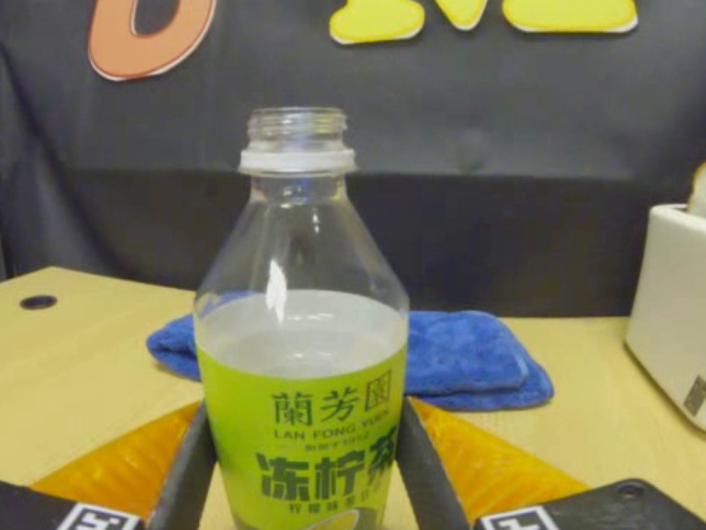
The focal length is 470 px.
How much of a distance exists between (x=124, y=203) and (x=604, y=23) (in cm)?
71.9

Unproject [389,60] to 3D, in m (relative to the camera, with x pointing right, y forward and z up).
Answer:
(0.045, 0.466, 0.258)

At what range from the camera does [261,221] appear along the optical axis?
11.9cm

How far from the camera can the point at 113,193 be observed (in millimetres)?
659

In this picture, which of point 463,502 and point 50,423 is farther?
point 50,423

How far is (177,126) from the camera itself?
587mm

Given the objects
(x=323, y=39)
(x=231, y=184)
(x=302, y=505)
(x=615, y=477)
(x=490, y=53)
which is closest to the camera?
(x=302, y=505)

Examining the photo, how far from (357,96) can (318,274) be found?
433 millimetres

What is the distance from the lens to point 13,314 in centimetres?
49.2

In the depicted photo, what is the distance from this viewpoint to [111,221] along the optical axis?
676 millimetres

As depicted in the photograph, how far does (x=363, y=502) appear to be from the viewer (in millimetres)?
132

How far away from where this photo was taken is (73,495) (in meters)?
0.08

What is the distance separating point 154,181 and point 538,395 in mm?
583

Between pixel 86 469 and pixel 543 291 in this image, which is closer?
pixel 86 469

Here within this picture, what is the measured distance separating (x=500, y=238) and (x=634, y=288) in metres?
0.18

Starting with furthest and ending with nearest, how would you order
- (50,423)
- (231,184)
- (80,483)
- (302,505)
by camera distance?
(231,184) > (50,423) > (302,505) > (80,483)

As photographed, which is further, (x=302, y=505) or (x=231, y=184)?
(x=231, y=184)

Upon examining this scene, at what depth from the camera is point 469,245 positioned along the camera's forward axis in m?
0.50

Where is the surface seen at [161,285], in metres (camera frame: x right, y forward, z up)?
(-0.294, 0.665, -0.042)

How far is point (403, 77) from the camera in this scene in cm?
46.5

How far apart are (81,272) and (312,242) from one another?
0.72 meters

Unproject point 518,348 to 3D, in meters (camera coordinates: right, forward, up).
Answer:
(0.154, 0.401, -0.091)

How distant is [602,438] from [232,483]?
11.30 inches
